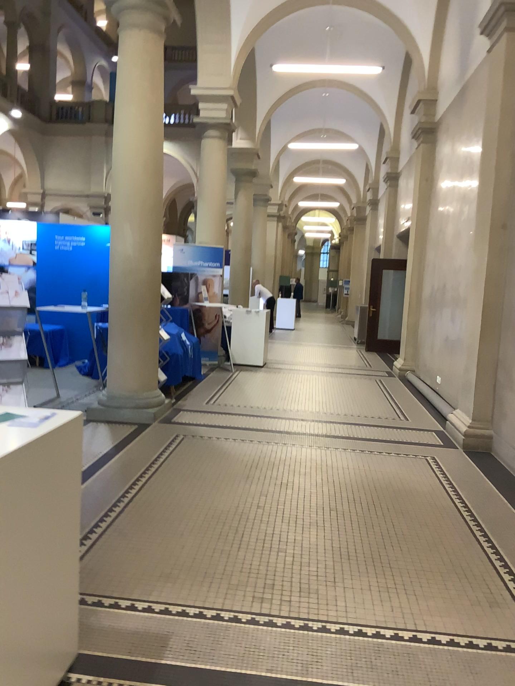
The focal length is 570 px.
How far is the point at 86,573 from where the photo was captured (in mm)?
2824

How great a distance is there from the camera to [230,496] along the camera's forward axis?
401 cm

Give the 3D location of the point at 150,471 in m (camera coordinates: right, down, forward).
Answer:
(-0.81, 1.04, 4.37)

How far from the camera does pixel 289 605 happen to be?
2688 millimetres

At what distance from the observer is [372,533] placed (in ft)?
11.5

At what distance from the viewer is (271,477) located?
441 cm

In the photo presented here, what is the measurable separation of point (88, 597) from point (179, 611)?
43 cm

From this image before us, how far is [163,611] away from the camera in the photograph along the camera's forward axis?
8.44ft

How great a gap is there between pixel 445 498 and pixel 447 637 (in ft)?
5.51

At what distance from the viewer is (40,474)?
1.83 metres

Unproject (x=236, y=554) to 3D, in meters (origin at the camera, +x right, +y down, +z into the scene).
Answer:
(-0.11, 1.21, 3.15)

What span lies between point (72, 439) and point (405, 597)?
183 cm

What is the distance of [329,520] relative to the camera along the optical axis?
3674 millimetres

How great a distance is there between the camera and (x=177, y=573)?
2.91 meters

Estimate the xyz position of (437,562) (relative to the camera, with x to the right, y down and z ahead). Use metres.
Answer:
(1.00, 1.26, 3.17)
